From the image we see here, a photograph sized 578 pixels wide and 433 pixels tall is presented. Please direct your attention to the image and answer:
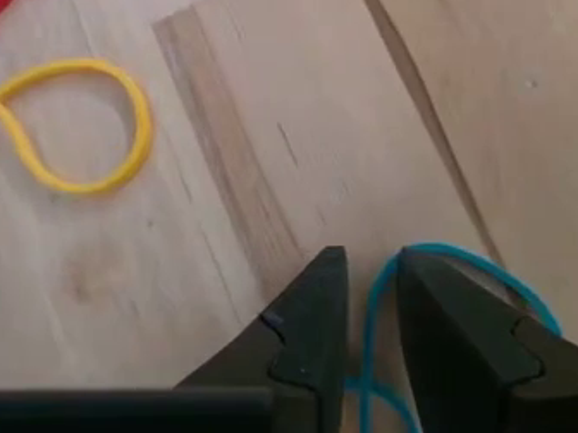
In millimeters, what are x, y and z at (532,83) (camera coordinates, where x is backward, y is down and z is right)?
(-93, -23, 42)

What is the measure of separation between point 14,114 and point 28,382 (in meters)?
0.049

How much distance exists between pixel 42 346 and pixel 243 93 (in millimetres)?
56

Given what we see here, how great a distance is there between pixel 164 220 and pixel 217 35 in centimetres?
3.5

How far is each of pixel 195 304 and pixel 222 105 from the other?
3.5cm

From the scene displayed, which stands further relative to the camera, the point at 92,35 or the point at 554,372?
the point at 92,35

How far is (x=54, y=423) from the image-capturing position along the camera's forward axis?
36 mm

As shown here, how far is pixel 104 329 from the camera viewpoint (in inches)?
3.89

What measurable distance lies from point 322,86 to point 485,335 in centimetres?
5.1

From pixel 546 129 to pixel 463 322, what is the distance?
0.131ft

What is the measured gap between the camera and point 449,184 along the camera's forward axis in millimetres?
95

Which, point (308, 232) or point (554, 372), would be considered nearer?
point (554, 372)

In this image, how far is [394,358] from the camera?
9.5cm

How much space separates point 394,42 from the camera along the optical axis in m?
0.097

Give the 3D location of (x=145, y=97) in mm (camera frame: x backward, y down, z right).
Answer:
(-104, -22, -26)

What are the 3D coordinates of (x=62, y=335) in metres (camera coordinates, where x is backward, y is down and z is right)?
(-0.100, 0.020, -0.038)

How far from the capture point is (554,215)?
9.1 centimetres

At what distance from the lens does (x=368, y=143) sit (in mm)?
97

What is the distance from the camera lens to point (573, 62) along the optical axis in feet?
0.301

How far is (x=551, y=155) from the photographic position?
0.301 feet

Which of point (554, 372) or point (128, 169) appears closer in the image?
point (554, 372)
